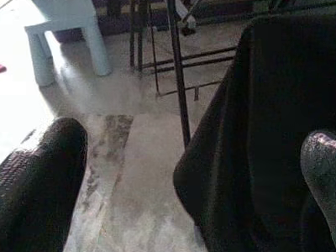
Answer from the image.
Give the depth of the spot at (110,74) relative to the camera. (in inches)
57.3 in
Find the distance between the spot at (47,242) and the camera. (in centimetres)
7.3 cm
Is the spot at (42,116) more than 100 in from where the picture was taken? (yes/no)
No
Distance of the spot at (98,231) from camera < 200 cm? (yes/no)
Yes
